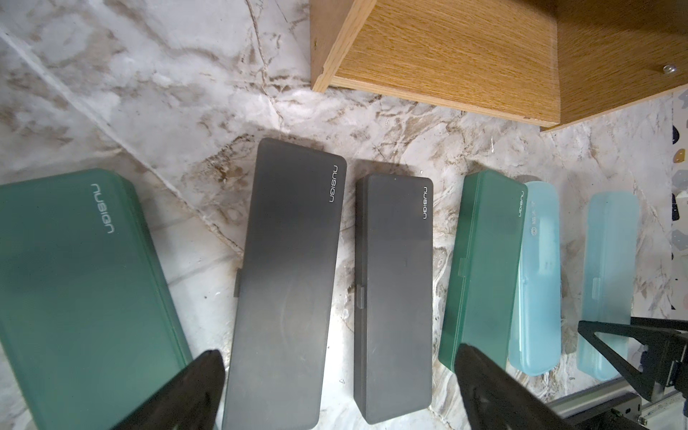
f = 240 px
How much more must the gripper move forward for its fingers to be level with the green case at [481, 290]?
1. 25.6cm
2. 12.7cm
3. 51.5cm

2

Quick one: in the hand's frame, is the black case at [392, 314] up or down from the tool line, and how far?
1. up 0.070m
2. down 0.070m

2

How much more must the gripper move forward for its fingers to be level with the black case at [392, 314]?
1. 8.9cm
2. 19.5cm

1

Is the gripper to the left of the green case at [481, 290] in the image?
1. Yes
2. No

1

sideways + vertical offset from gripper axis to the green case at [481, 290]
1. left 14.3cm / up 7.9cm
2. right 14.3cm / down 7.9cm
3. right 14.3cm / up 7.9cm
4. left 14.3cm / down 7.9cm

2

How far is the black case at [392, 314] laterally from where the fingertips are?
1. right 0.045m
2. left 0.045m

1

